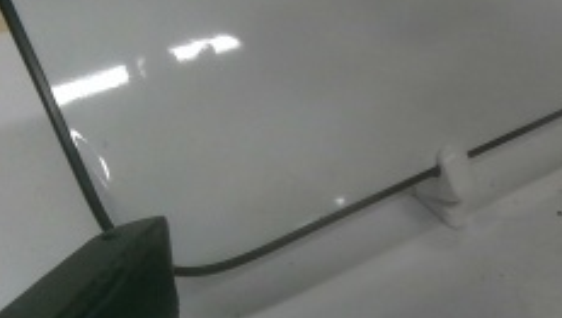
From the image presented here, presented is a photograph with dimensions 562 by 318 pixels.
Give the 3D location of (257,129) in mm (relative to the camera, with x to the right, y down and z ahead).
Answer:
(-7, -9, 179)

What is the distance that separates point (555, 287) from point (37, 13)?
0.643 ft

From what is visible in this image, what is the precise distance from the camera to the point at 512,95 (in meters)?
0.216

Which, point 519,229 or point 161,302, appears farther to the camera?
point 519,229

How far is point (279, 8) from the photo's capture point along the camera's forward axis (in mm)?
186

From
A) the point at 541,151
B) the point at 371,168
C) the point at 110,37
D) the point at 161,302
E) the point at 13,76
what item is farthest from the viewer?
the point at 13,76

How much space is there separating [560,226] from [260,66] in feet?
0.463

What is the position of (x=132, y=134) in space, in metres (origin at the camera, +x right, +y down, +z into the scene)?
(-0.044, -0.007, 0.168)

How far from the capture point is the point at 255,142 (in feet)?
0.586

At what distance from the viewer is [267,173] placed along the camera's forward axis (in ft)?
0.587

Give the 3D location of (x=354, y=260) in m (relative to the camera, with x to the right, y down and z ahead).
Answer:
(0.029, 0.040, 0.202)

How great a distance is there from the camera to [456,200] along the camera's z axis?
19.8cm

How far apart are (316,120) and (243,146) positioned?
0.091ft

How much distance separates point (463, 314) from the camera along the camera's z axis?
0.590 feet

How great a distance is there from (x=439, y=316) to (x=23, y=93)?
247 millimetres

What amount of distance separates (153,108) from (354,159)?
0.070 m

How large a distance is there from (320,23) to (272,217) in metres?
0.070

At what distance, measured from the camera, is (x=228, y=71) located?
179mm

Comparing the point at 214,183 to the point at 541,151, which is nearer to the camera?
the point at 214,183

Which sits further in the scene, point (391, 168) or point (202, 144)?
point (391, 168)

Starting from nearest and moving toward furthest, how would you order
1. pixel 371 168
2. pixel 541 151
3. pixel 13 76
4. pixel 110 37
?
pixel 110 37 < pixel 371 168 < pixel 541 151 < pixel 13 76

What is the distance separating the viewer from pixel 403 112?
7.76 inches

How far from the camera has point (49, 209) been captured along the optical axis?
9.26 inches
